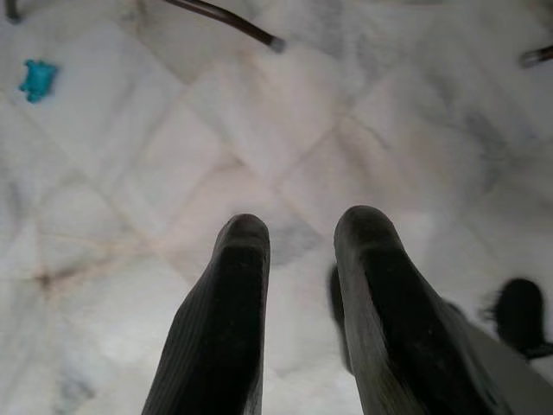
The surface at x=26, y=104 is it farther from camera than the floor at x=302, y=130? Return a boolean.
true
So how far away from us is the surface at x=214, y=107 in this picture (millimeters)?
693
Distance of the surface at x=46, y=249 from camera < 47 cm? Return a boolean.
false
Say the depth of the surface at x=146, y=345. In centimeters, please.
68.9
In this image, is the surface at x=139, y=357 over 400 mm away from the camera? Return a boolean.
true
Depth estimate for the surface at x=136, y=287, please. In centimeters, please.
69.8
